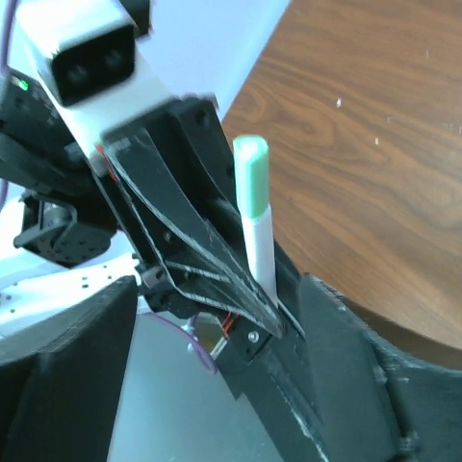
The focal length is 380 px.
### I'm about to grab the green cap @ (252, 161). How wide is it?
1.2 cm.

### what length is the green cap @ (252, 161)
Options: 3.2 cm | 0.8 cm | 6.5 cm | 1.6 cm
3.2 cm

